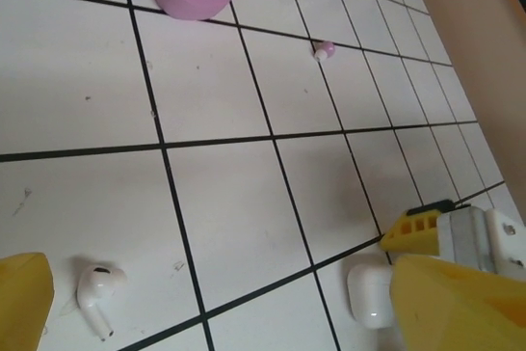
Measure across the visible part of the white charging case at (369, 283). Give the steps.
Actual size ~ 4.8 cm
Edge pixels: (368, 260), (373, 328)
Apparent size = sqrt((373 - 368)**2 + (328 - 260)**2) = 68 px
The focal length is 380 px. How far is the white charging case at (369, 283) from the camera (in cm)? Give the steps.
Depth = focal length * actual size / apparent size = 380 * 4.8 / 68 = 26.8 cm
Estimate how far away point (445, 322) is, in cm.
7.4
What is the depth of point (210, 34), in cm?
29.7
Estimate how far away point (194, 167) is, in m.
0.242
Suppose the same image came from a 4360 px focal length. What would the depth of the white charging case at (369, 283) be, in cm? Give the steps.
Depth = focal length * actual size / apparent size = 4360 * 4.8 / 68 = 307.8 cm
